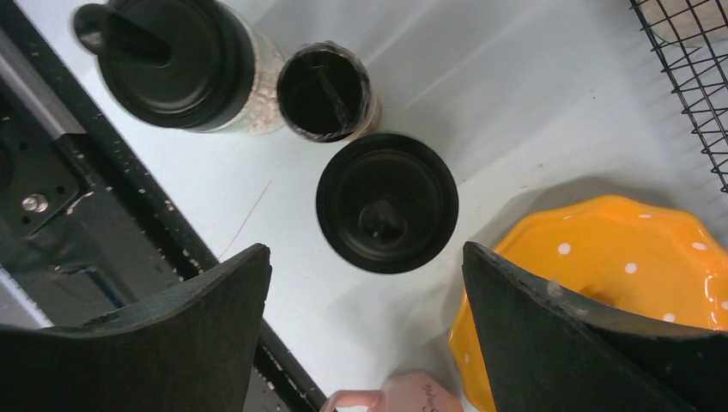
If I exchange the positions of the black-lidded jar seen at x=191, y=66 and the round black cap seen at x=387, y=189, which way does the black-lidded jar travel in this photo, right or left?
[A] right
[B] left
A
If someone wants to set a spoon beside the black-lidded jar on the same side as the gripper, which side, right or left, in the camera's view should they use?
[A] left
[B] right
B
